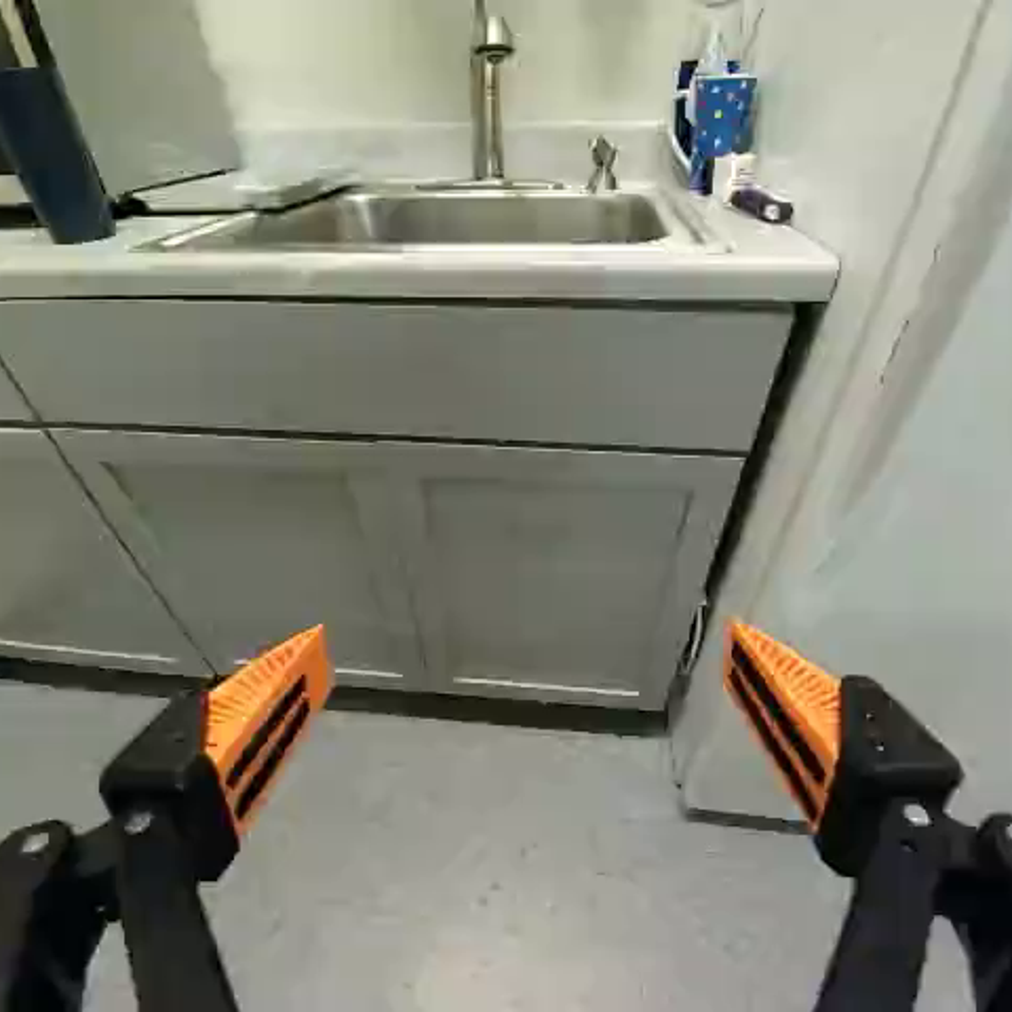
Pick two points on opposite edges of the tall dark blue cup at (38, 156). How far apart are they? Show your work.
Physical size ≈ 7.8 cm
Endpoints: (13, 168), (80, 137)
Apparent size = √((80 − 13)² + (168 − 137)²) = 74 px
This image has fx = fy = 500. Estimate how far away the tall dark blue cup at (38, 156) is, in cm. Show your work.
Depth = focal length × physical size ÷ apparent size = 500 × 7.8 ÷ 74 = 52.7 cm
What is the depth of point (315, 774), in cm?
89.1
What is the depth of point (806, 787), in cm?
12.6
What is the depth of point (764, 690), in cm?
14.9
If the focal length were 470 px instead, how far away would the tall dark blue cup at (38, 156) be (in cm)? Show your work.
Depth = focal length × physical size ÷ apparent size = 470 × 7.8 ÷ 74 = 49.5 cm
